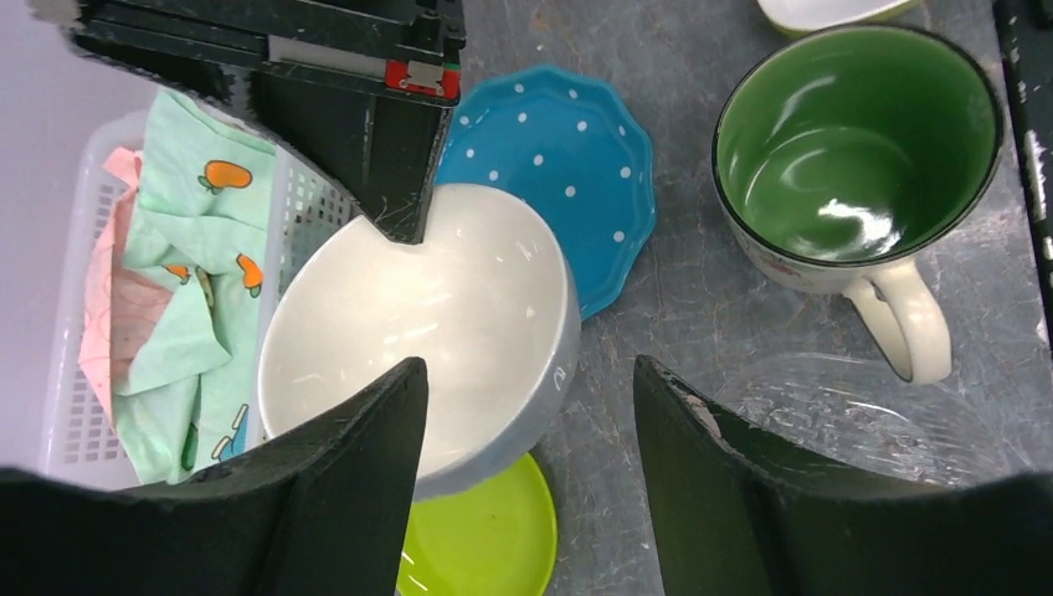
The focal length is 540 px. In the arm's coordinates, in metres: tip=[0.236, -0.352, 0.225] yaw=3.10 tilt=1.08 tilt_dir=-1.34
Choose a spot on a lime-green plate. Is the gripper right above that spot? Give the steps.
Lime-green plate: pixel (481, 533)
Going straight down, the gripper lands at: (548, 366)
Gap right in the picture ≈ -0.147 m
Gap up in the picture ≈ -0.116 m
Picture right, in the arm's axes = (cos(yaw), sin(yaw)) = (cos(3.10), sin(3.10)) = (-0.999, 0.042)
Picture up, in the arm's axes = (-sin(yaw), cos(yaw)) = (-0.042, -0.999)
Move = gap right * picture right + gap up * picture up = -0.147 * (-0.999, 0.042) + (-0.116) * (-0.042, -0.999) = (0.152, 0.110) m
Target = tip + move = (0.236, -0.352) + (0.152, 0.110) = (0.388, -0.242) m
Length of the move = sqrt(0.152^2 + 0.110^2) = 0.188 m
Lined up (within 0.02 m)? 0.188 >= 0.02, so no
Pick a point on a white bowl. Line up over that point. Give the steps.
White bowl: pixel (462, 301)
Going straight down, the gripper lands at: (548, 366)
Gap right in the picture ≈ -0.058 m
Gap up in the picture ≈ 0.028 m
Picture right, in the arm's axes = (cos(yaw), sin(yaw)) = (cos(3.10), sin(3.10)) = (-0.999, 0.042)
Picture up, in the arm's axes = (-sin(yaw), cos(yaw)) = (-0.042, -0.999)
Move = gap right * picture right + gap up * picture up = -0.058 * (-0.999, 0.042) + 0.028 * (-0.042, -0.999) = (0.057, -0.030) m
Target = tip + move = (0.236, -0.352) + (0.057, -0.030) = (0.293, -0.382) m
Length of the move = sqrt(0.057^2 + (-0.030)^2) = 0.064 m
Lined up before the move (within 0.02 m)? 0.064 >= 0.02, so no
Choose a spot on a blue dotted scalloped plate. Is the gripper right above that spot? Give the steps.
Blue dotted scalloped plate: pixel (546, 142)
Going straight down, the gripper lands at: (548, 366)
Gap right in the picture ≈ -0.087 m
Gap up in the picture ≈ 0.159 m
Picture right, in the arm's axes = (cos(yaw), sin(yaw)) = (cos(3.10), sin(3.10)) = (-0.999, 0.042)
Picture up, in the arm's axes = (-sin(yaw), cos(yaw)) = (-0.042, -0.999)
Move = gap right * picture right + gap up * picture up = -0.087 * (-0.999, 0.042) + 0.159 * (-0.042, -0.999) = (0.080, -0.162) m
Target = tip + move = (0.236, -0.352) + (0.080, -0.162) = (0.316, -0.514) m
Length of the move = sqrt(0.080^2 + (-0.162)^2) = 0.181 m
Lined up (within 0.02 m)? 0.181 >= 0.02, so no
